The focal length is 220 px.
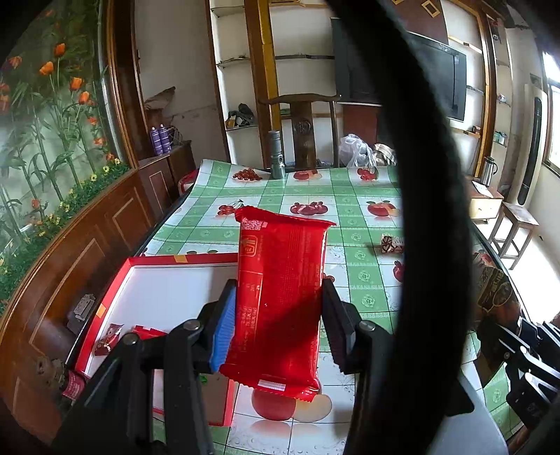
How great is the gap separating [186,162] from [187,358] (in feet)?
5.724

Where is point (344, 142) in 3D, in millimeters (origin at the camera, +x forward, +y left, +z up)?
(1374, -467, 620)

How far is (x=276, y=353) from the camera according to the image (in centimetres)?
10.3

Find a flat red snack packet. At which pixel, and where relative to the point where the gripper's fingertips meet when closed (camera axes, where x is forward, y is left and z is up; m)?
(280, 298), offset (-0.020, -0.002, -0.001)

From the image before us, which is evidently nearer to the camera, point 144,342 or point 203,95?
point 144,342

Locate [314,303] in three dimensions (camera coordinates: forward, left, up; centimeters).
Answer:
(10.8, -2.0, -3.8)

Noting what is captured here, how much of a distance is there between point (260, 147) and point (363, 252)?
1.350 metres

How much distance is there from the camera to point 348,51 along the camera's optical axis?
1014mm

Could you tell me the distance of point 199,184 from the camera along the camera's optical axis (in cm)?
64.2

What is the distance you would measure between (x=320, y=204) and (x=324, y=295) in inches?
16.65

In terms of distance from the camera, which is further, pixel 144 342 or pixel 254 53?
pixel 254 53

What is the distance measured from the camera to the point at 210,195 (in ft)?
1.987

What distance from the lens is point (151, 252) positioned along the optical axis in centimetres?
41.6

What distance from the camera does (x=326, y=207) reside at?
0.498m

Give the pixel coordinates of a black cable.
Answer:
(430, 209)

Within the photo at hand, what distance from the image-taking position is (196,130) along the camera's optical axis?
1537 millimetres

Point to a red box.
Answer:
(168, 259)

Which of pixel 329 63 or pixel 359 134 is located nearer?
pixel 329 63

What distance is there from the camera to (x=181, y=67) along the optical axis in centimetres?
120.3

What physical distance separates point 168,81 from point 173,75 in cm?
6.7
